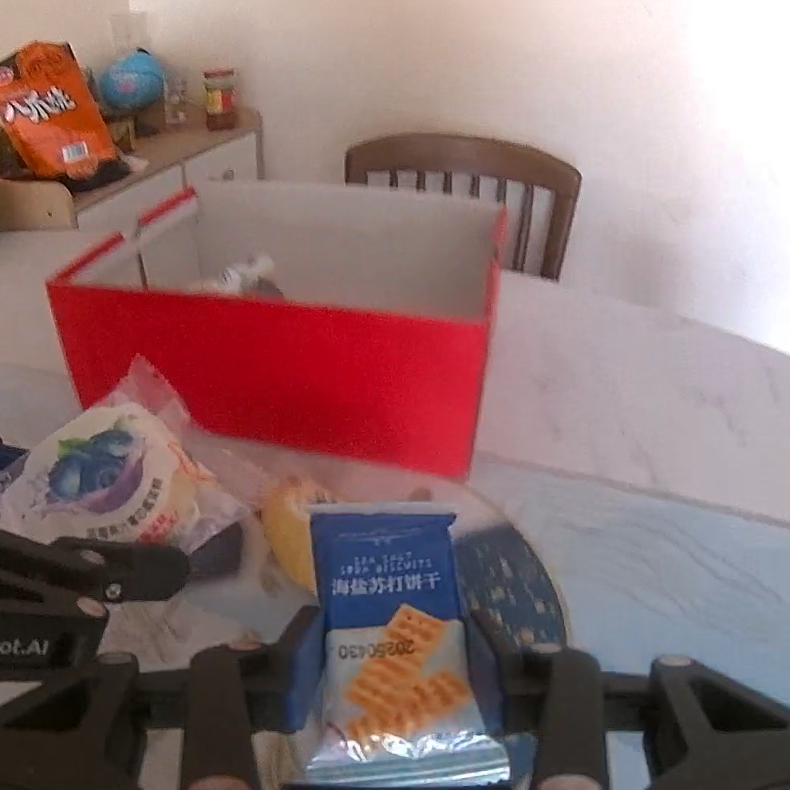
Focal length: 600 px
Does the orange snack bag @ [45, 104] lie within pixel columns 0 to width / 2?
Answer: yes
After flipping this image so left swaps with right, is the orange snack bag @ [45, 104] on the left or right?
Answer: right
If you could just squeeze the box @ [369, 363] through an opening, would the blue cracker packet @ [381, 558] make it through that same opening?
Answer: yes
